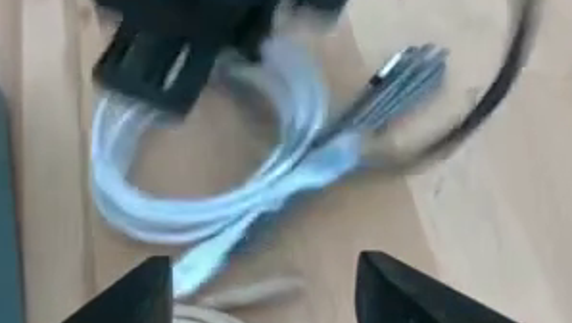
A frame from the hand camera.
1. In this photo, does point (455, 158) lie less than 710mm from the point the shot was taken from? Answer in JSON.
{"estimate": true}
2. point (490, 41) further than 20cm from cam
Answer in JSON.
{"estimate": true}
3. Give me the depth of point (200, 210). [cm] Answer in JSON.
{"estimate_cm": 35}
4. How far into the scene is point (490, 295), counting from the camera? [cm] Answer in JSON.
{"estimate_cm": 32}
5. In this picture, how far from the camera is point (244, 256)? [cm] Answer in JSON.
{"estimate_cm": 35}
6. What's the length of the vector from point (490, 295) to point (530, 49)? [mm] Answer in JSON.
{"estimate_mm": 152}
